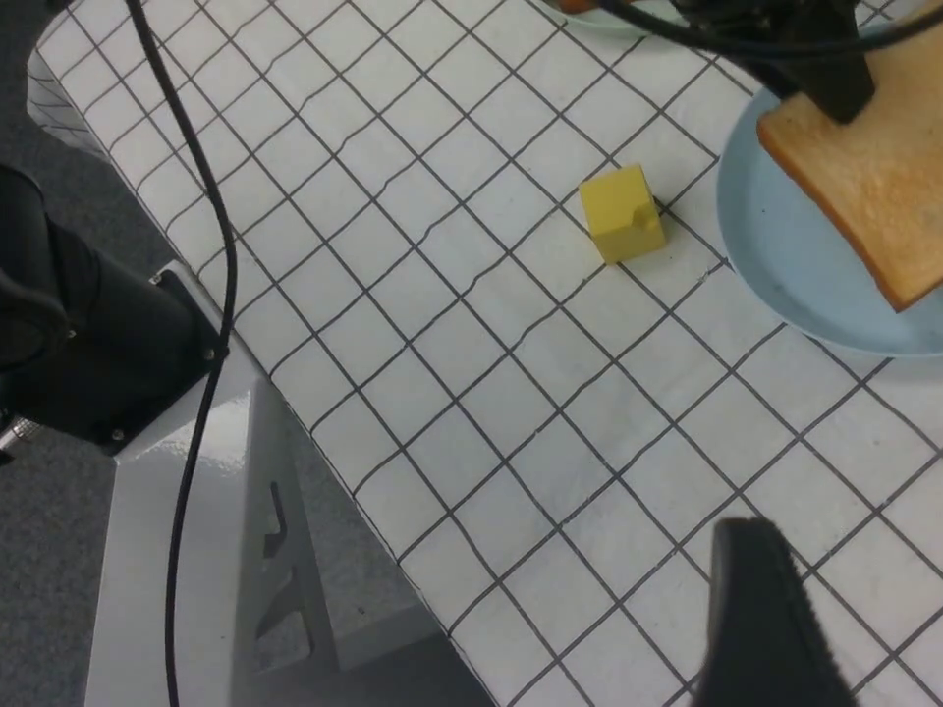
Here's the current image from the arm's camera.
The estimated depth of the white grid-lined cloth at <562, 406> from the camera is 0.476 m.
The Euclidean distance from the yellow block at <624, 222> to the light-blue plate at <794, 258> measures 0.090 m.
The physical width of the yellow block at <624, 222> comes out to 0.036 m.
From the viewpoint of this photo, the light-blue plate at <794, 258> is 0.462 m away.
